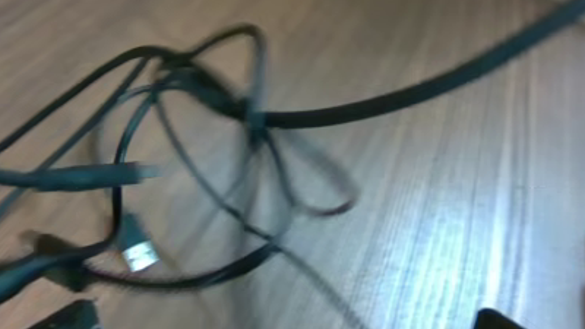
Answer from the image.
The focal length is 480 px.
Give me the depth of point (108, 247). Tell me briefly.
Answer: Estimated at 0.255 m.
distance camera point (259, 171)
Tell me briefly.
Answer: 0.321 m or so.
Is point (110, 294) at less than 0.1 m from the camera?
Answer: No
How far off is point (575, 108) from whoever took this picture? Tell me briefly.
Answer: Roughly 0.553 m from the viewpoint.
